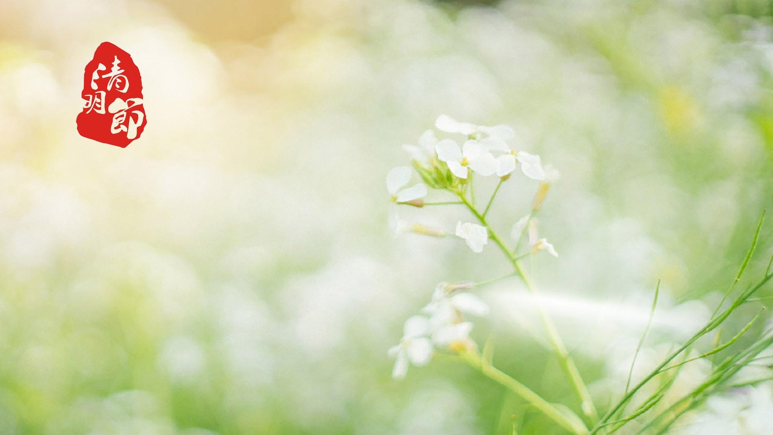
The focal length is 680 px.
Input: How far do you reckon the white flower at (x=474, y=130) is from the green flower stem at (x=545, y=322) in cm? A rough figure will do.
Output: 6
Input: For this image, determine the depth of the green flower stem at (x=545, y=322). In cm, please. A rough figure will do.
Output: 18
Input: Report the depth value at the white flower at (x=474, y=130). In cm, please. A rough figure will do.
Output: 19
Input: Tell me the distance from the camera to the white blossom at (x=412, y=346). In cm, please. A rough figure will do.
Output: 20
